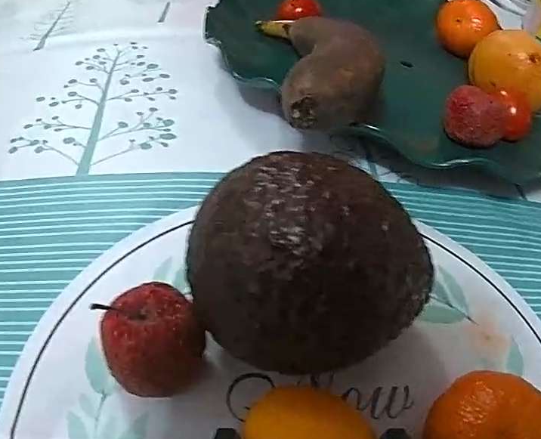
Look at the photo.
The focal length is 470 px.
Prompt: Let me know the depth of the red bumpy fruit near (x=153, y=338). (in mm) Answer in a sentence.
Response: The red bumpy fruit near (x=153, y=338) is at a depth of 115 mm.

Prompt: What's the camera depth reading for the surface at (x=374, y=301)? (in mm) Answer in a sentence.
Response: The depth of the surface at (x=374, y=301) is 112 mm.

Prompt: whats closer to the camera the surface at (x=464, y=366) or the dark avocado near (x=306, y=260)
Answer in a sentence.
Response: Of the surface at (x=464, y=366) and the dark avocado near (x=306, y=260), the camera is closer to the dark avocado near (x=306, y=260).

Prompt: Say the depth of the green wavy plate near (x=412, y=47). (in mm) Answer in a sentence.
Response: The z-distance from the camera to the green wavy plate near (x=412, y=47) is 292 mm.

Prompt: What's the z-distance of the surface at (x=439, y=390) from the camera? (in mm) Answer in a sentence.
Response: Looking through the camera, the surface at (x=439, y=390) is about 137 mm away.

